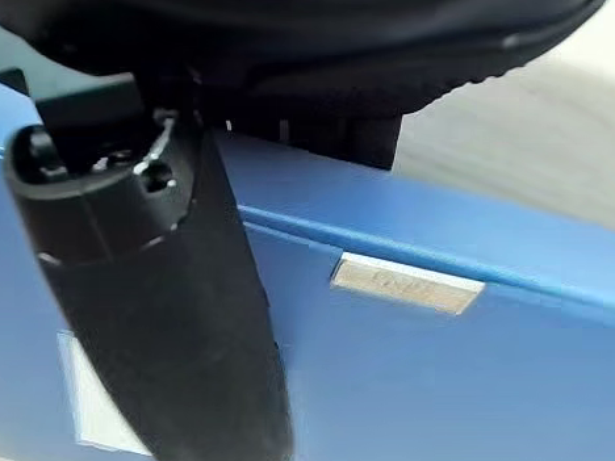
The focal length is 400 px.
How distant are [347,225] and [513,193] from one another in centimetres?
12.4

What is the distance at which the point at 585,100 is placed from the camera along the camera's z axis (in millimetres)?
152

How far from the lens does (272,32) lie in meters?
0.050

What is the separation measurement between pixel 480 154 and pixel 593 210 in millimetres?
51

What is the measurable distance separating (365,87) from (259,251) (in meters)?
0.039

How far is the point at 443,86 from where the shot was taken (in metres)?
0.070

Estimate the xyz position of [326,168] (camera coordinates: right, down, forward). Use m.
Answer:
(0.004, -0.015, 0.099)

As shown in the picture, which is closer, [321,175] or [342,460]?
[321,175]

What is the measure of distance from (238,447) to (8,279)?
81 mm

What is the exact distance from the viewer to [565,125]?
0.520 ft

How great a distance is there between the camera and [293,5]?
4.7 centimetres

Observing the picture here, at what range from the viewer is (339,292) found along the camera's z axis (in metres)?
0.092

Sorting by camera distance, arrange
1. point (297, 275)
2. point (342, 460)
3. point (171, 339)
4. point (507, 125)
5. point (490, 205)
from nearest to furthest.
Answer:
1. point (171, 339)
2. point (297, 275)
3. point (490, 205)
4. point (342, 460)
5. point (507, 125)

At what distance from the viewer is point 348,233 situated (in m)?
0.086

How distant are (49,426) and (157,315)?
0.487 ft

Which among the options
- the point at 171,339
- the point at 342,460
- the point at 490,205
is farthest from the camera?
the point at 342,460

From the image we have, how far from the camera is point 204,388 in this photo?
0.076 metres

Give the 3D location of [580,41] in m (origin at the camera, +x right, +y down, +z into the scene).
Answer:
(0.092, -0.065, 0.143)

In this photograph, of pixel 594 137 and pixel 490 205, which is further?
pixel 594 137

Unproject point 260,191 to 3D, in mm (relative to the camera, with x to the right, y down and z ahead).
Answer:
(-10, -9, 86)

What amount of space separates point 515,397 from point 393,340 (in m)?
0.035

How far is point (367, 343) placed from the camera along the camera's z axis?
102 mm

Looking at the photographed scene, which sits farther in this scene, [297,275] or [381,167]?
[381,167]
